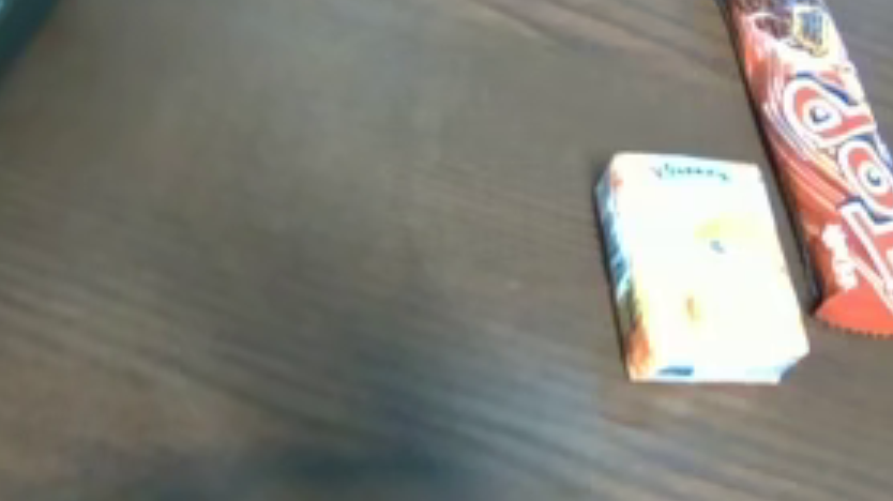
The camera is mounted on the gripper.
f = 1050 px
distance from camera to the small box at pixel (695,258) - 33 centimetres.
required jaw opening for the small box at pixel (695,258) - 6 centimetres.
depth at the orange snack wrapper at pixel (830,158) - 38 centimetres.
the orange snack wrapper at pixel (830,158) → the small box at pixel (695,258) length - 9 centimetres.
